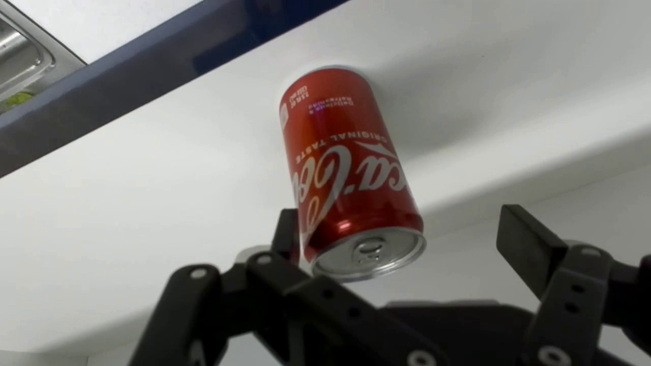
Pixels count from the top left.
Q: Is the point at 571,314 at a shallower depth than the can? Reply YES or NO.
A: YES.
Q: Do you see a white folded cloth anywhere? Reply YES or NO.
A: NO.
Q: Tell me the distance from the viewpoint to the point at 562,118.
A: About 11.5 inches.
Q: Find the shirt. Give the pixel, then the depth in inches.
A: Not in the image.
